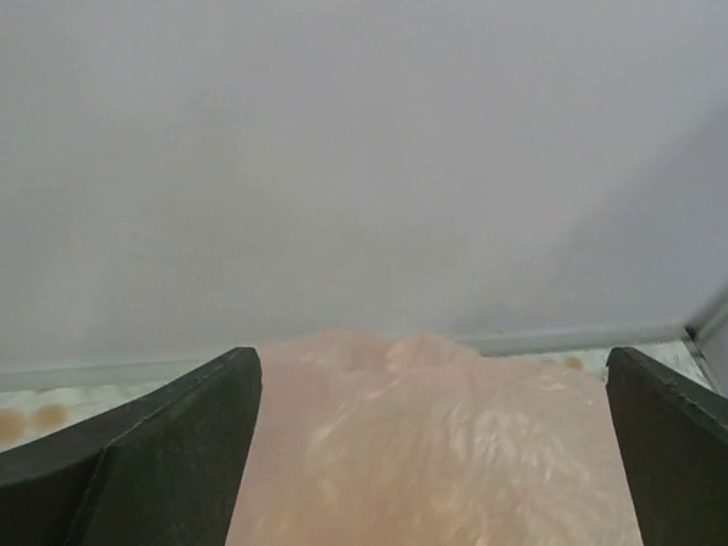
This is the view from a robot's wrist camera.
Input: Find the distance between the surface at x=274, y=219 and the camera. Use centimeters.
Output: 58.0
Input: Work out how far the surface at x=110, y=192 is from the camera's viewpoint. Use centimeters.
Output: 52.1
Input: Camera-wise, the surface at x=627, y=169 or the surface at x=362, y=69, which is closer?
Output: surface at x=362, y=69
